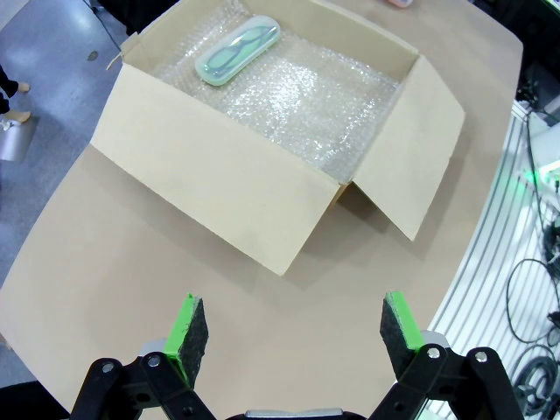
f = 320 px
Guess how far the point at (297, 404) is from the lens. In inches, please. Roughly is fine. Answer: 15 inches
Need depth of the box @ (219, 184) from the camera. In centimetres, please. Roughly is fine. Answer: 36 centimetres
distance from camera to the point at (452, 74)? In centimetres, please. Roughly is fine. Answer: 51 centimetres
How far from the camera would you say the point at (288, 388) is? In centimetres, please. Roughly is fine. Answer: 37 centimetres
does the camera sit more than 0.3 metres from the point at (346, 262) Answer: yes
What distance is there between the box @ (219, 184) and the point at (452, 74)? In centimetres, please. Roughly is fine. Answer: 49 centimetres
